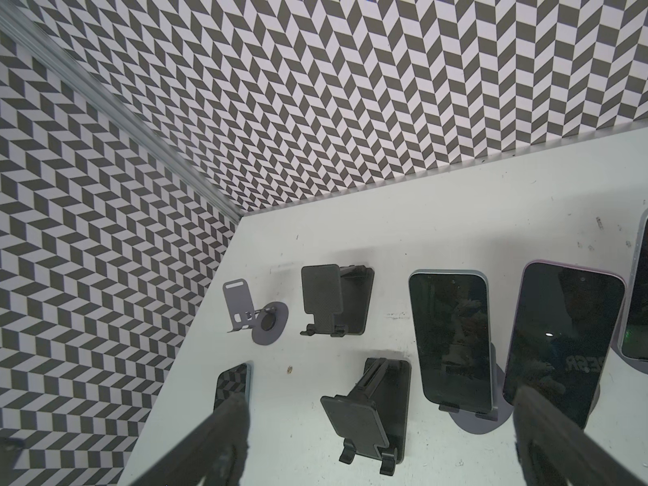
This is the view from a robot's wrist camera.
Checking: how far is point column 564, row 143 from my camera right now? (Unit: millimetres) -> 419 mm
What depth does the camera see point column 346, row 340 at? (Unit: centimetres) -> 44.0 cm
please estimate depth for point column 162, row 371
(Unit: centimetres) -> 68.3 cm
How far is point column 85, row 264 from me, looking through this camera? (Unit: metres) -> 0.627 m
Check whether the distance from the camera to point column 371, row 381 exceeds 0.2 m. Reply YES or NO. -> YES
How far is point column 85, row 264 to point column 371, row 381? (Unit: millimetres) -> 611 mm
